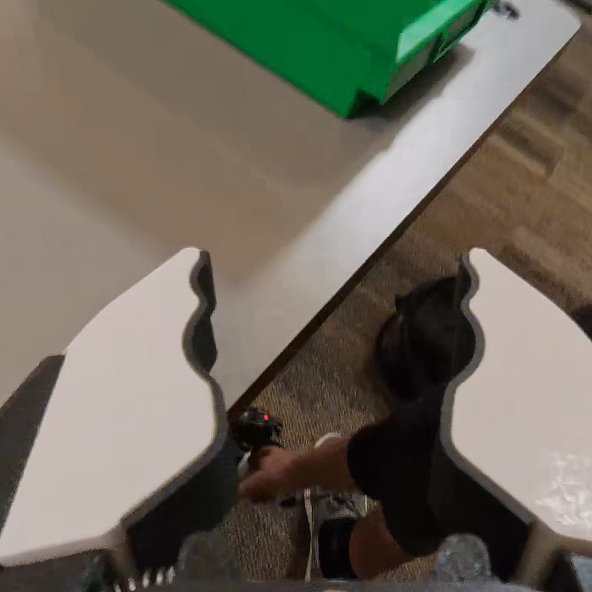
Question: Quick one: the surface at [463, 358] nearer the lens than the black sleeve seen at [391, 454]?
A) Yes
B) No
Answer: A) Yes

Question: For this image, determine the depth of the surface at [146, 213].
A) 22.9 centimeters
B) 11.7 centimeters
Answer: A) 22.9 centimeters

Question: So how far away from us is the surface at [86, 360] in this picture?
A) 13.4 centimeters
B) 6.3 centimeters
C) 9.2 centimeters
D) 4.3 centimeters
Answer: C) 9.2 centimeters

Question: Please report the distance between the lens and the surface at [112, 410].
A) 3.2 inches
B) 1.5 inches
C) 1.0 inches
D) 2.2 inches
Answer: A) 3.2 inches

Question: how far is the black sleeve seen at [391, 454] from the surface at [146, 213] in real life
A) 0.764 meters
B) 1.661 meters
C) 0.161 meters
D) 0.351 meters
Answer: D) 0.351 meters

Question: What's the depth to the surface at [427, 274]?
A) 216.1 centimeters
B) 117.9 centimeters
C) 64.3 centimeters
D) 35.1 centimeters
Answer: B) 117.9 centimeters

